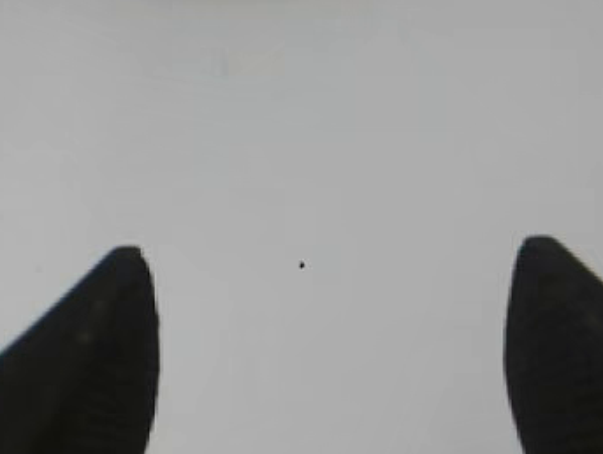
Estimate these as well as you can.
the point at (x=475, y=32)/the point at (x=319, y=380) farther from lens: The point at (x=475, y=32)
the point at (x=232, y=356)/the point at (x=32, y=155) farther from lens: The point at (x=32, y=155)
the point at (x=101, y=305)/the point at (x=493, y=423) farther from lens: The point at (x=493, y=423)
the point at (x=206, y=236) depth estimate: 15.4 inches
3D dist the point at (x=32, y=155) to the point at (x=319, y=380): 7.0 inches
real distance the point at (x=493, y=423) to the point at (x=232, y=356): 4.2 inches
